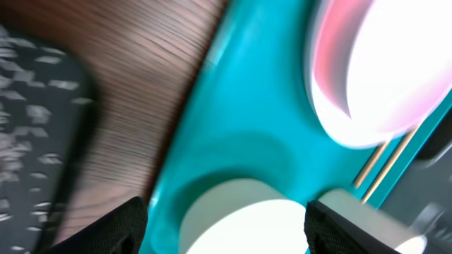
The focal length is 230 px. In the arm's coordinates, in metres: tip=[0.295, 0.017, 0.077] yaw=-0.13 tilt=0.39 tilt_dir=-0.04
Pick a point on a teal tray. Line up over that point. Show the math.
Teal tray: pixel (251, 135)
Going straight down, the gripper lands at: (183, 134)
Gap right in the image ≈ 0.060 m
Gap up in the image ≈ -0.015 m
Image right, in the arm's axes = (cos(yaw), sin(yaw)) = (cos(-0.13), sin(-0.13)) = (0.992, -0.130)
Image up, in the arm's axes = (-sin(yaw), cos(yaw)) = (0.130, 0.992)
Move = gap right × image right + gap up × image up = 0.060 × (0.992, -0.130) + (-0.015) × (0.130, 0.992) = (0.058, -0.023) m
Goal = tip + move = (0.295, 0.017) + (0.058, -0.023) = (0.353, -0.006) m
Length of the move = √(0.058² + (-0.023)²) = 0.062 m
Already lined up (within 0.02 m)? 0.062 ≥ 0.02, so no
